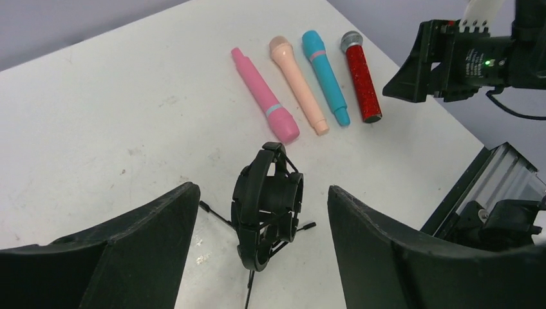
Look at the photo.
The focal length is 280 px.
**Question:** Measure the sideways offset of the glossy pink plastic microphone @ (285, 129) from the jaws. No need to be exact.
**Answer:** Right: 3 cm

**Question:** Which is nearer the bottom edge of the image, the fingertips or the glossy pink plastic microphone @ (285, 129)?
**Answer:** The fingertips

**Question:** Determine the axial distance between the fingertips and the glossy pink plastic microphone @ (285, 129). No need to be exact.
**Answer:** ~28 cm

